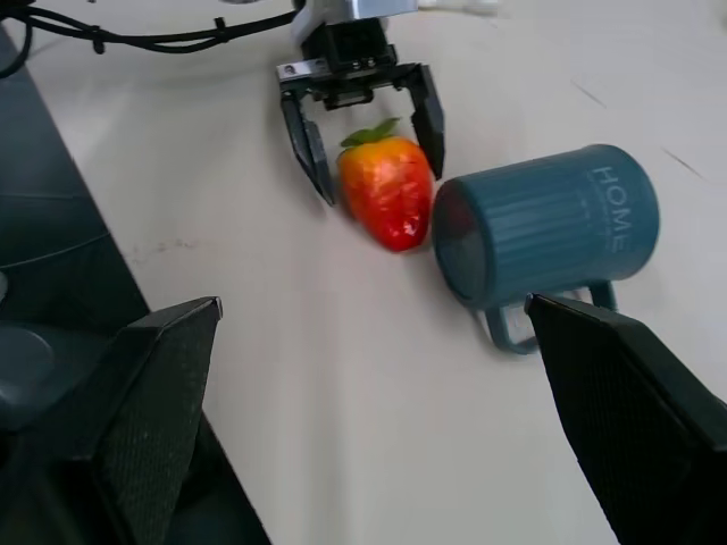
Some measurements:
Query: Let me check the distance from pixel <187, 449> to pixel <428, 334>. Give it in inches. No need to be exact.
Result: 8 inches
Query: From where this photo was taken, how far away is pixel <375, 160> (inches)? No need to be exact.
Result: 10 inches
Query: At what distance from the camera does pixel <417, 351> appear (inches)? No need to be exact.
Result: 10 inches
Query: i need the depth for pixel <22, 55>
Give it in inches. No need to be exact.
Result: 12 inches
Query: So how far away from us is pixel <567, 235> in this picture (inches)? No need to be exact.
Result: 8 inches
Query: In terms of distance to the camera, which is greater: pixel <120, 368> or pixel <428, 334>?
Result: pixel <428, 334>
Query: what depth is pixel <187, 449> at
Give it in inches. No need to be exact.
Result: 3 inches
